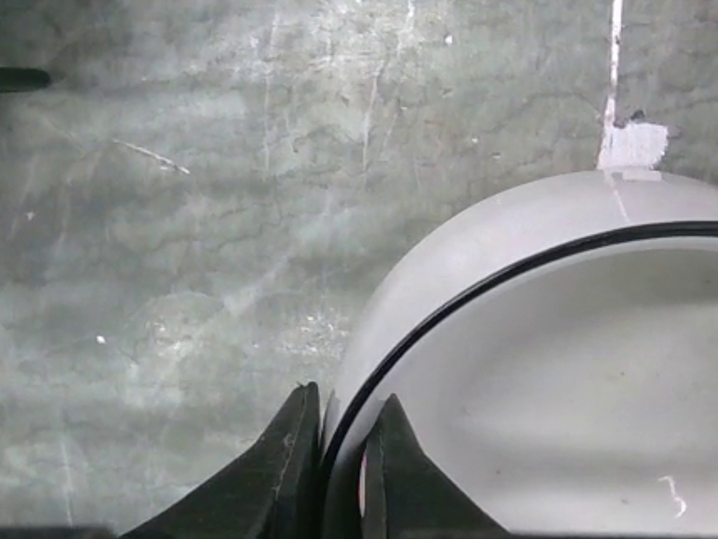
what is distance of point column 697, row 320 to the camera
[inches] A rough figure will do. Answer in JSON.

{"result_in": 6}

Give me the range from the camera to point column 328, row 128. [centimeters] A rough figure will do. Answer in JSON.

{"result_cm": 16}

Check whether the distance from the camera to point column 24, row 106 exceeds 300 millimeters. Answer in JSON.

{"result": false}

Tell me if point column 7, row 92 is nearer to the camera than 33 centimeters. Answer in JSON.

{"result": true}

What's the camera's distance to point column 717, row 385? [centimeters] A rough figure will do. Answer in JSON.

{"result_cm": 15}

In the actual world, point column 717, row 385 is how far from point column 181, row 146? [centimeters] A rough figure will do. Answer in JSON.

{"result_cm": 13}

